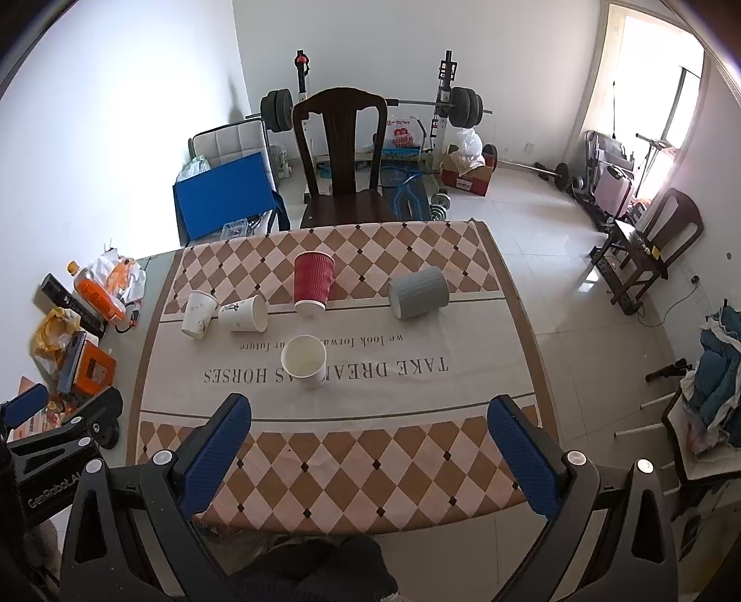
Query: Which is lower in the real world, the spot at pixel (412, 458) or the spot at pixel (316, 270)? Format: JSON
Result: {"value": "spot at pixel (412, 458)"}
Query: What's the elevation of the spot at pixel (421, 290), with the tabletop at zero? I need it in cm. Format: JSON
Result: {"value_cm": 7.5}
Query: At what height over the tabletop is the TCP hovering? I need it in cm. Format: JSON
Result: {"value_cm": 37.3}
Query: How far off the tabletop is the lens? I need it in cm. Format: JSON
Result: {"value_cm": 50.3}
